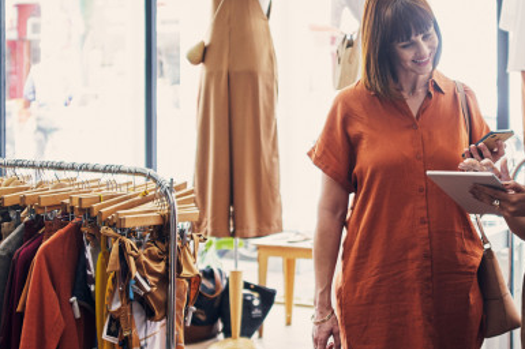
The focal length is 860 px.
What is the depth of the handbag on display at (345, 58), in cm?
329.3
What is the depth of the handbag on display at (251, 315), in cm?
401.2
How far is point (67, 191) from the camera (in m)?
2.229
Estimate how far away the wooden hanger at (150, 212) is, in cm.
221.3
